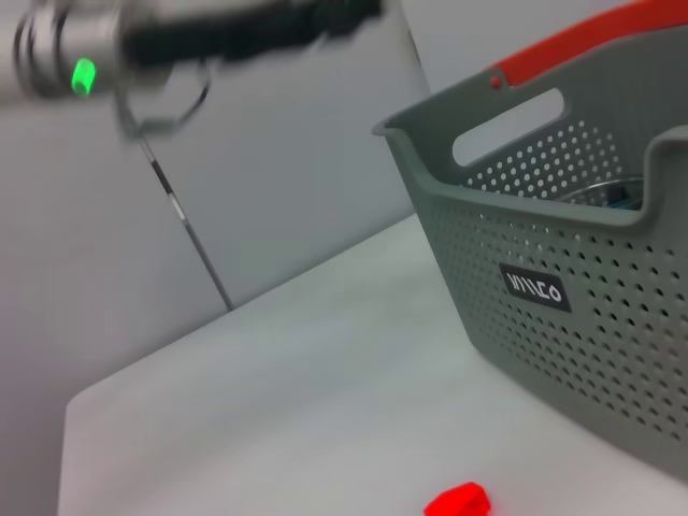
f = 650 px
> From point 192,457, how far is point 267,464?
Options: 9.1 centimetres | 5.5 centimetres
9.1 centimetres
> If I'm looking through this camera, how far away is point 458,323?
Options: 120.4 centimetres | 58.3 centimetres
58.3 centimetres
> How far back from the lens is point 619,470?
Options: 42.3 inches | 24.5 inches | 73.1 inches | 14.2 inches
14.2 inches
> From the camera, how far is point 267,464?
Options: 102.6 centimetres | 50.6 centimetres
50.6 centimetres
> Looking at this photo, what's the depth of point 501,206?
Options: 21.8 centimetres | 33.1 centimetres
33.1 centimetres
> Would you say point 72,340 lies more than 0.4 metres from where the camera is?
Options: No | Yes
Yes
